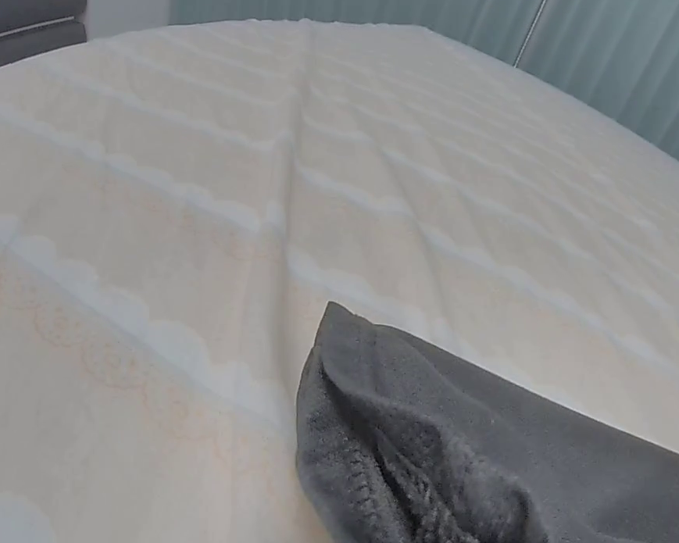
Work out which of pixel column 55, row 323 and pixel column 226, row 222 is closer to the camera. pixel column 55, row 323
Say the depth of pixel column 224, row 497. 9.8cm
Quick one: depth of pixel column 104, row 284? 15.0cm
